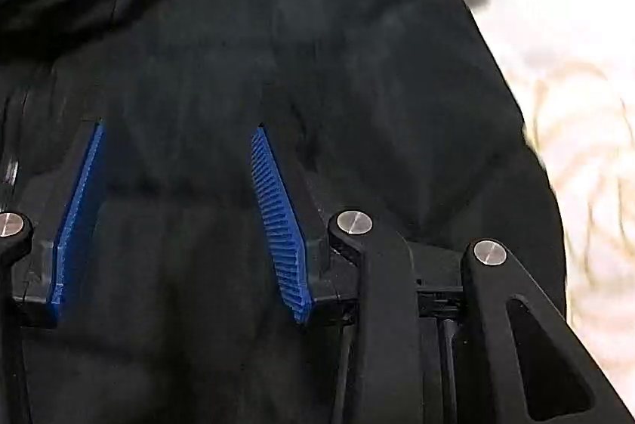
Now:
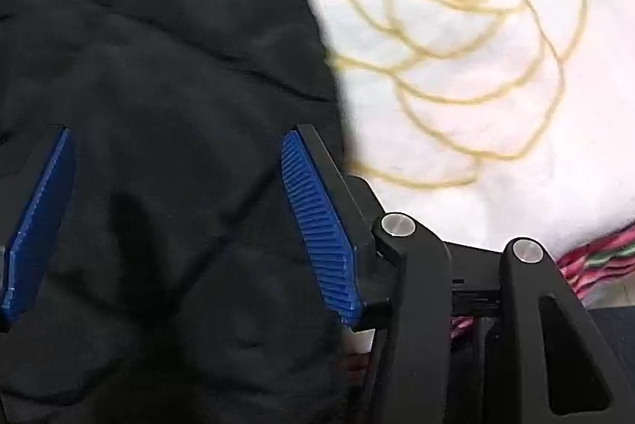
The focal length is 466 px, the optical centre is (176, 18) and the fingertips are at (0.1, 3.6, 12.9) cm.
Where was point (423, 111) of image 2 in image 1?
[581, 328]
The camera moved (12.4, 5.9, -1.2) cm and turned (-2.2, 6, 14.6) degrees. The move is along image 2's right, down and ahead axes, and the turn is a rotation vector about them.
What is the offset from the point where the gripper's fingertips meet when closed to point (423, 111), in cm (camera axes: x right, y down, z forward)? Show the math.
Match in image 1: (581, 328)
Lens distortion: too large to triangulate
Depth ≈ 15.9 cm
Right of the camera ≈ 9.5 cm
Down from the camera ≈ 3.6 cm
Offset = (right, down, depth) - fingertips = (9.5, 3.6, 15.9) - (0.1, 3.6, 12.9) = (9.4, 0.0, 3.0) cm
Would the fingertips close on that exact spot? no
